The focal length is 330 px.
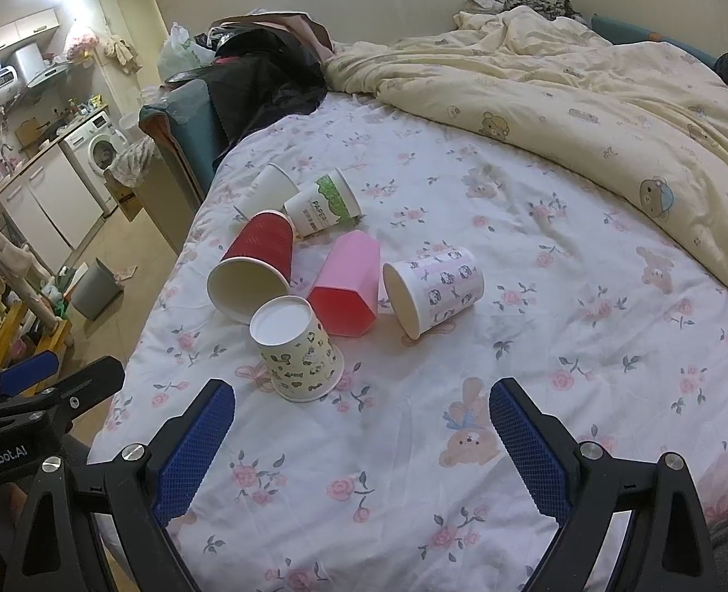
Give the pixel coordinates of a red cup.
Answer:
(256, 266)

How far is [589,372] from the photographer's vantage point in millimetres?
237

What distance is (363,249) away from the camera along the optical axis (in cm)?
32.7

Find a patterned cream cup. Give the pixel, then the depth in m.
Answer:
[299, 355], 0.253 m

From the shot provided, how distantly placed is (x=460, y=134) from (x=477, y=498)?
22.30 inches

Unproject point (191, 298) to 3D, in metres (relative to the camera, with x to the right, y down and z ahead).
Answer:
(-0.218, 0.004, 0.384)

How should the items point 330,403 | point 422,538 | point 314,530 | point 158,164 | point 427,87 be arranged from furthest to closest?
point 158,164
point 427,87
point 330,403
point 314,530
point 422,538

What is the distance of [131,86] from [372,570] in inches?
141.38

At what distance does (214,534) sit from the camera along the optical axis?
0.195 meters

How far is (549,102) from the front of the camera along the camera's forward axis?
425 mm

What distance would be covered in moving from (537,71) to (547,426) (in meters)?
0.855

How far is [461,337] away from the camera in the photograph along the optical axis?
0.291 meters

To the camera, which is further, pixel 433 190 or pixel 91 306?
pixel 91 306

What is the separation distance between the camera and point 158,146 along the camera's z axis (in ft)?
1.723

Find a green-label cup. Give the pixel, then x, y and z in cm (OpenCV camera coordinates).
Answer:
(324, 206), at (-4.9, -11.0, 39.9)

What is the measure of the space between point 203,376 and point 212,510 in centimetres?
14.2

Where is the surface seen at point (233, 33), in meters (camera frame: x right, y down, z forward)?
(-0.489, -0.982, 0.895)

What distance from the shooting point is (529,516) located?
17.4 centimetres

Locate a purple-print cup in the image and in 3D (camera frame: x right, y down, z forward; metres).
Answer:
(435,287), at (0.057, -0.006, 0.263)

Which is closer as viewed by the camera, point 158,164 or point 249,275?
point 249,275

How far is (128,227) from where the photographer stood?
1.769 m

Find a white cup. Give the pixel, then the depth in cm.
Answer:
(267, 187), 43.6 cm

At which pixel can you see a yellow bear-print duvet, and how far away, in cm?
(619, 108), 39.8 cm
